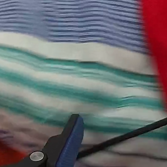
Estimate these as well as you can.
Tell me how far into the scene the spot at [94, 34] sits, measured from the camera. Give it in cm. approximately 14.4 centimeters
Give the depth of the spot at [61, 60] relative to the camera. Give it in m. approximately 0.141 meters
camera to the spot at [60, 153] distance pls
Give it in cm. approximately 8.5 centimeters
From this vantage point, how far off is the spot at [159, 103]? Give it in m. approximately 0.120 meters
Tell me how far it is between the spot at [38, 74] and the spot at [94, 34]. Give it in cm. approximately 5.3 centimeters
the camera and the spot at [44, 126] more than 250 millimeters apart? no
